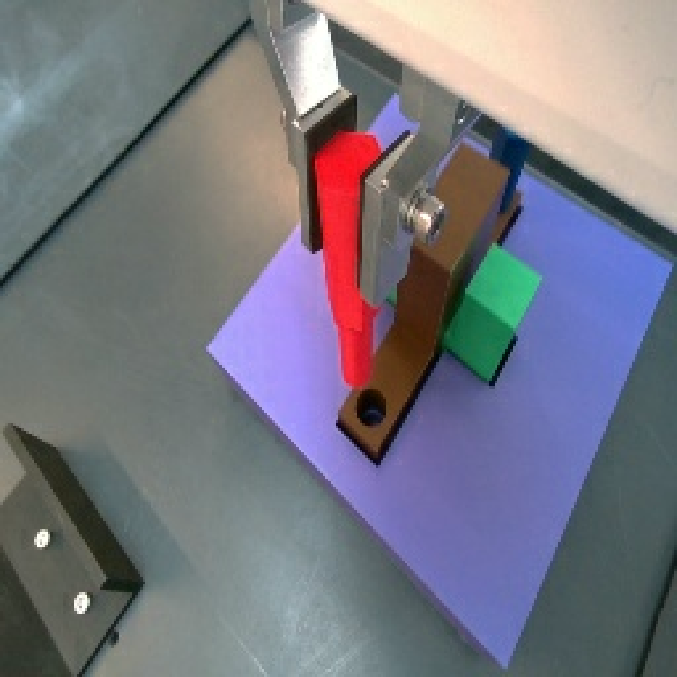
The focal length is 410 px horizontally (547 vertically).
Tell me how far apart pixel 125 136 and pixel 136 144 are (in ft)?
0.04

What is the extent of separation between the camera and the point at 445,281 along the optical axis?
20.5 cm

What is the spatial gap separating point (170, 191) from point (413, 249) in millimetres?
295

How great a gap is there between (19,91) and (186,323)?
239 millimetres

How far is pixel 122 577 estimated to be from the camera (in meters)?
0.27

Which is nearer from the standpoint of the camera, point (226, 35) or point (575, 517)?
point (575, 517)

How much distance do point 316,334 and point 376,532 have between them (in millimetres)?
104

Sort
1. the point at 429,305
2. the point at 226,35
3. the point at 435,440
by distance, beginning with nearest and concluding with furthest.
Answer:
1. the point at 429,305
2. the point at 435,440
3. the point at 226,35

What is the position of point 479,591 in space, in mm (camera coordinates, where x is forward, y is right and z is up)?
(223, 81, -103)

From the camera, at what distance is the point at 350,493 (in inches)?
9.72

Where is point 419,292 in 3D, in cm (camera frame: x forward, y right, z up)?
(22.9, 4.9, 1.9)

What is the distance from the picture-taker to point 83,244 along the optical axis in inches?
15.66

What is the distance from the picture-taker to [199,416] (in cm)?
32.9

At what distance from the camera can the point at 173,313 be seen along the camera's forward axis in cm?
36.3

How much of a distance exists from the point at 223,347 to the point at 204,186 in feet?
0.58

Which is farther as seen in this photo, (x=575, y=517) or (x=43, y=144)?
(x=43, y=144)

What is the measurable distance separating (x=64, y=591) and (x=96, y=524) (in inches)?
1.57

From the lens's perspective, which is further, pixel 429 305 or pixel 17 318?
pixel 17 318

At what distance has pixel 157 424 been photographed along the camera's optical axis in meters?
0.33

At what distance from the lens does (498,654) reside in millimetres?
212

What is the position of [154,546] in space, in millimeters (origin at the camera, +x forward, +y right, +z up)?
(298, -128, -114)

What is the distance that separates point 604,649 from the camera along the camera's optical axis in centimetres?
25.4

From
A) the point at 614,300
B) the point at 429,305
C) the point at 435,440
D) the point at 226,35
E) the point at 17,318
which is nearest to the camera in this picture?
the point at 429,305
